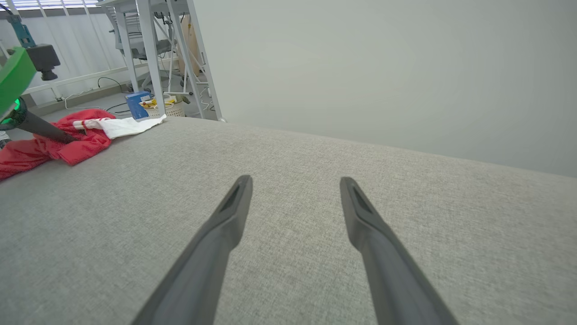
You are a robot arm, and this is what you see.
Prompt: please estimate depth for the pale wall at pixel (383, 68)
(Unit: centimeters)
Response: 43.5

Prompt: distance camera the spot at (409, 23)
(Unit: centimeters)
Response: 37.7

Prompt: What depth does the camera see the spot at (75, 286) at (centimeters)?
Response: 14.2

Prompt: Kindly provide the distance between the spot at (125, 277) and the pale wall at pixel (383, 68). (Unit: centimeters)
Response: 49.1

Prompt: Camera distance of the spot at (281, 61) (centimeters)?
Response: 54.5

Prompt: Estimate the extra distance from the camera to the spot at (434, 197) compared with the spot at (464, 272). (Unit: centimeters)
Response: 5.9

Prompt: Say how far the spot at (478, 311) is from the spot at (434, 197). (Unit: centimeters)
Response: 9.5

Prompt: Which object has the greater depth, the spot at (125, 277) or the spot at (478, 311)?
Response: spot at (125, 277)

